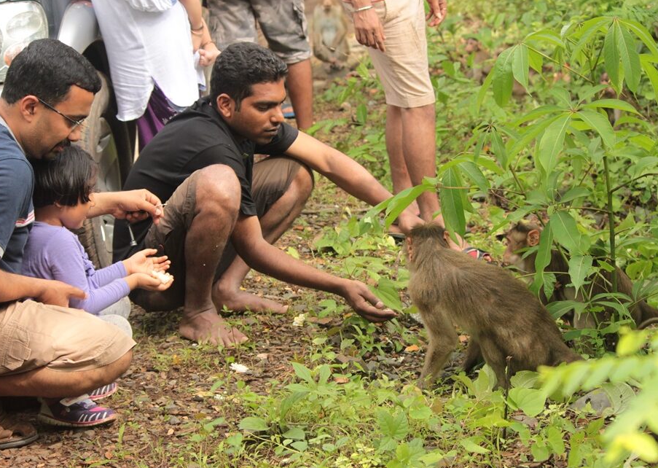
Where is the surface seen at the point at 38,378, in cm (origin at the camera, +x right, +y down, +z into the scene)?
(-118, 59, 358)

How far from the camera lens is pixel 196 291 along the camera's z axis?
4741 millimetres

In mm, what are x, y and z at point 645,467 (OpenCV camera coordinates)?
(1122, 827, 3109)

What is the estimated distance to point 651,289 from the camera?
13.4ft

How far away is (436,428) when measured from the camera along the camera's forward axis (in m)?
3.62

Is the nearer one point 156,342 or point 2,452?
point 2,452

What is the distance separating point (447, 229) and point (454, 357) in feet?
3.41

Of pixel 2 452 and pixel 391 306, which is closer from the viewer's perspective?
pixel 2 452

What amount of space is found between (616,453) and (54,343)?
272cm

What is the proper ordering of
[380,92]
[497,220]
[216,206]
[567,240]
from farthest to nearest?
[380,92]
[497,220]
[216,206]
[567,240]

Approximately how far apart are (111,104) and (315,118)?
3588 millimetres

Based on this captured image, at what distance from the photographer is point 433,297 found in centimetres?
416

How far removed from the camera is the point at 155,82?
5.74m

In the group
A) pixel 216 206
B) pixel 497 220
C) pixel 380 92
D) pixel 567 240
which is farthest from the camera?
pixel 380 92

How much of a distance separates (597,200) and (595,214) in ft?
1.40

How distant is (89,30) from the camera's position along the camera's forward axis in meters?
5.56

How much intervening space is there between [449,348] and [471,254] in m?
1.28

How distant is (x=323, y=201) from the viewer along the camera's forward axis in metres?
7.07

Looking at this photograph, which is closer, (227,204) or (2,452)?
(2,452)

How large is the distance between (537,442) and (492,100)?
4.79 meters

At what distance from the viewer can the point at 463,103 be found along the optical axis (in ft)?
24.6

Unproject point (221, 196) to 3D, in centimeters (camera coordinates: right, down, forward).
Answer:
(-54, -19, 446)

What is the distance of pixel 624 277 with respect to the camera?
4470mm
